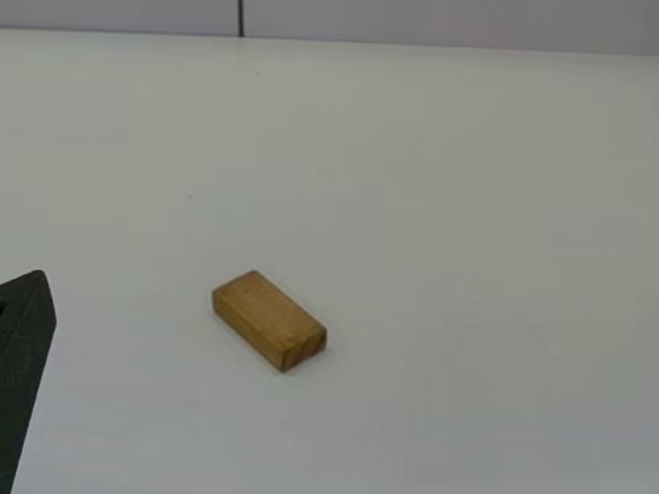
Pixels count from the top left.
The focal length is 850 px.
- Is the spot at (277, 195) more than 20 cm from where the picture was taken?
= Yes
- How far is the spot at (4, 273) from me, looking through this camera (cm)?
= 47.5
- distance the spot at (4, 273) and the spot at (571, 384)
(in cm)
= 31.3
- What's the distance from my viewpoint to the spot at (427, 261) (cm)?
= 50.0
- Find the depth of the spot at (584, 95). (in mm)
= 683
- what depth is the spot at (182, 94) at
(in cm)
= 66.7
